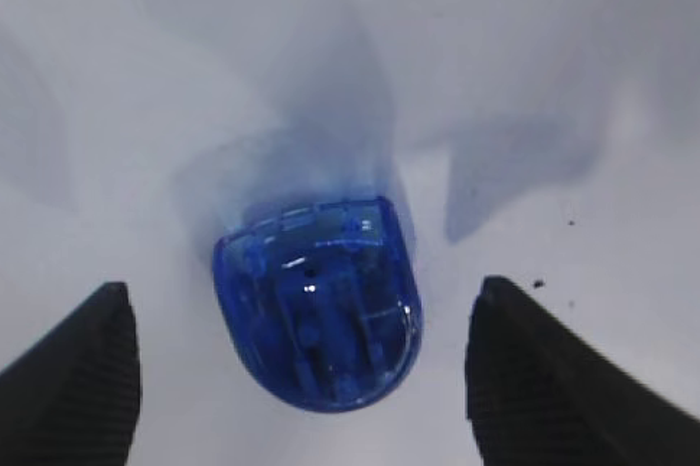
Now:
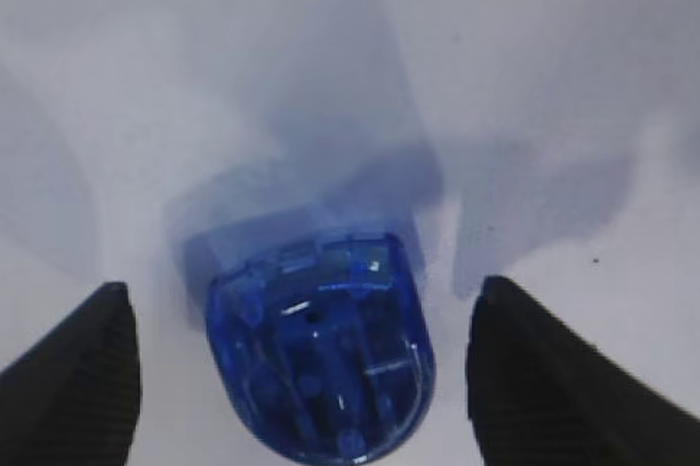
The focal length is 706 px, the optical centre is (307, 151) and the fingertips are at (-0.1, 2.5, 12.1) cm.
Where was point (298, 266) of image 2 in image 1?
[298, 224]
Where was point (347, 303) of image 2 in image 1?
[341, 258]
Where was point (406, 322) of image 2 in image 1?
[396, 275]
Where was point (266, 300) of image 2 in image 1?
[268, 255]
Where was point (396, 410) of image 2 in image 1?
[387, 358]
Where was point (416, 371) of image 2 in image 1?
[405, 321]
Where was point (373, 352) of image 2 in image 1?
[365, 302]
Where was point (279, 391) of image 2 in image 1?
[280, 341]
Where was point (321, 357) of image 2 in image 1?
[318, 308]
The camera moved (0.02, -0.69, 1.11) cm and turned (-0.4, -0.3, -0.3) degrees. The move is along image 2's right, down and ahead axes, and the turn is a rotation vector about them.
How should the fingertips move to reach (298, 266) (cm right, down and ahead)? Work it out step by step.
In image 1: (298, 224)
Lens distortion: small
Without the rotation = (298, 224) rotated by (0.4, 0.3, 0.3) degrees = (301, 219)
Disparity in y = 219 - 266 = -47 px
Pixels from centre = 219 - 151 = 68 px
Depth = (focal length × move down - pixels from centre × move ahead) / disparity = (706 × (-0.69) - 68 × 1.11) / (-47) = (-487.14 - 75.48) / (-47) = -562.62 / (-47) = 12.0 cm
Right of the camera = (x - centre x) × depth / focal length = (298 - 307) × 12.0 / 706 = -0.2 cm
Down from the camera = (y - centre y) × depth / focal length = (266 - 151) × 12.0 / 706 = 2.0 cm
Offset = (right, down, depth) - fingertips = (-0.2, 2.0, 12.0) - (-0.1, 2.5, 12.1) = (-0.1, -0.5, -0.1) cm
Between the fingers? yes
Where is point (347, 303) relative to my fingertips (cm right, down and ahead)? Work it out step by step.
In image 1: (341, 258)
Lens distortion: small
Without the rotation = (341, 258) rotated by (0.4, 0.3, 0.3) degrees = (344, 253)
Disparity in y = 253 - 303 = -50 px
Pixels from centre = 253 - 151 = 102 px
Depth = (focal length × move down - pixels from centre × move ahead) / disparity = (706 × (-0.69) - 102 × 1.11) / (-50) = (-487.14 - 113.22) / (-50) = -600.36 / (-50) = 12.0 cm
Right of the camera = (x - centre x) × depth / focal length = (347 - 307) × 12.0 / 706 = 0.7 cm
Down from the camera = (y - centre y) × depth / focal length = (303 - 151) × 12.0 / 706 = 2.6 cm
Offset = (right, down, depth) - fingertips = (0.7, 2.6, 12.0) - (-0.1, 2.5, 12.1) = (0.8, 0.1, -0.1) cm
Between the fingers? yes
